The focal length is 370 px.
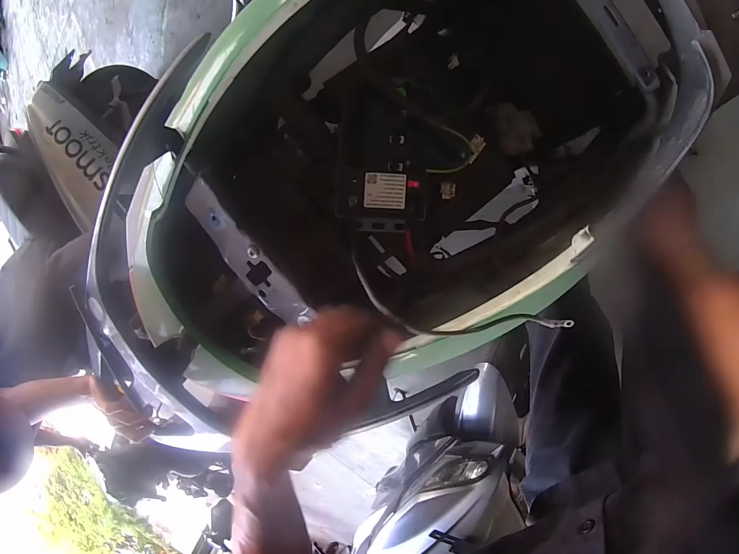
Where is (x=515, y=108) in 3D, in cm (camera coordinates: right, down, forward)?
(19.6, -23.4, 44.9)

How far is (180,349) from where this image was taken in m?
0.395

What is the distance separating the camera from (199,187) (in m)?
0.316

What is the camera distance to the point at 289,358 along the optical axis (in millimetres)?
229

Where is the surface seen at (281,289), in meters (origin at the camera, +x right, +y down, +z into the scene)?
(-0.083, 0.012, 0.347)

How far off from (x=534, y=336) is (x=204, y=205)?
573mm

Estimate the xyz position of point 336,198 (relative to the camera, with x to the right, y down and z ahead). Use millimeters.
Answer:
(-35, -80, 380)

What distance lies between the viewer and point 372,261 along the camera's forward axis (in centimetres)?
44.0

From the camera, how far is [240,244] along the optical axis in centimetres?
33.4

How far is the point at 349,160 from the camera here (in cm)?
36.5

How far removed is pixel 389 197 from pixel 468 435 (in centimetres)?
81.4

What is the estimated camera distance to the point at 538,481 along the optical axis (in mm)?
424

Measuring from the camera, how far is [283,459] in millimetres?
222

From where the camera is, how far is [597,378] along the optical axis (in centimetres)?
48.1
